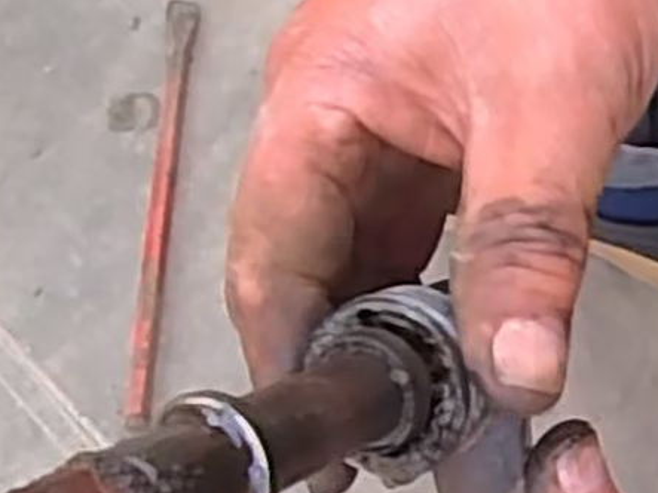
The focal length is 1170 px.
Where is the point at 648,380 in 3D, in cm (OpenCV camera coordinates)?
(19.3, 8.1, 69.7)

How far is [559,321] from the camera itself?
0.676 feet

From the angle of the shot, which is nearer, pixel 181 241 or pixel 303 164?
pixel 303 164

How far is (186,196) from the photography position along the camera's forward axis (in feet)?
2.380

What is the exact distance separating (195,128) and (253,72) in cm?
5.5

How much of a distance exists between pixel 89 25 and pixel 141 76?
1.99 inches

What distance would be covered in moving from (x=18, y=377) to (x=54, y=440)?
0.045 m

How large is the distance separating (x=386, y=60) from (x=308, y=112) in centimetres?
1.8

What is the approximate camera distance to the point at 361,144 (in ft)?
0.755

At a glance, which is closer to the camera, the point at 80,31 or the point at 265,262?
the point at 265,262

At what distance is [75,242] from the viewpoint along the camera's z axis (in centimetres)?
72.3

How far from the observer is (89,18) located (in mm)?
769

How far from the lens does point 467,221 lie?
213 mm

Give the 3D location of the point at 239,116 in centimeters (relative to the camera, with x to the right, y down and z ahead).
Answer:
(-5.6, -8.2, 74.6)

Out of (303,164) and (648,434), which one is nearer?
(303,164)

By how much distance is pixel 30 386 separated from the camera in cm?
69.7

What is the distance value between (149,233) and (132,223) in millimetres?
15

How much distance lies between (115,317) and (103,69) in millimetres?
164

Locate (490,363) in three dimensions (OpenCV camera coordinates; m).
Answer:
(0.028, 0.020, 0.202)

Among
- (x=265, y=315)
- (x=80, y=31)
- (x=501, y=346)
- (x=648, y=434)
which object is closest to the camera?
(x=501, y=346)

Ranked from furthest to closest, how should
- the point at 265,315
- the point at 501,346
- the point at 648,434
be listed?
the point at 648,434, the point at 265,315, the point at 501,346

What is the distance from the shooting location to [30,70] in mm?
763

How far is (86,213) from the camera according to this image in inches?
28.66
